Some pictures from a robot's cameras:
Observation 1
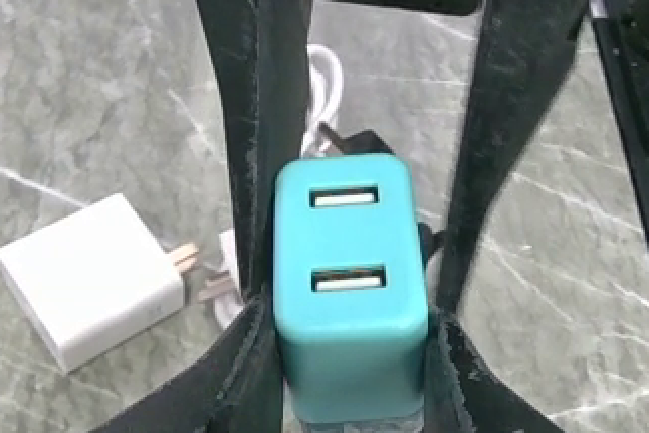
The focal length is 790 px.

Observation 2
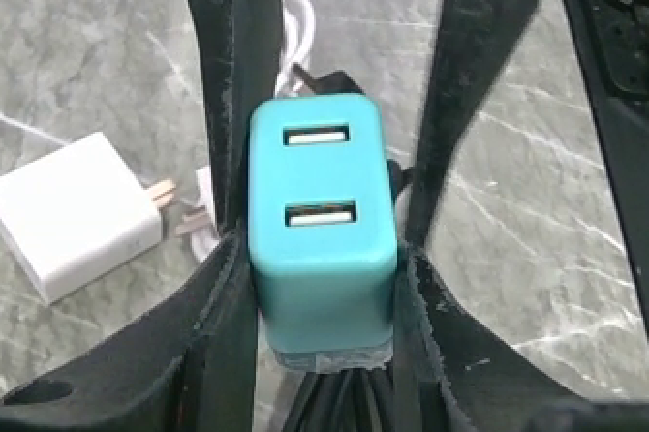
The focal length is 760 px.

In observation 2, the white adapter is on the left.
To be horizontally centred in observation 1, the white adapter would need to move right.
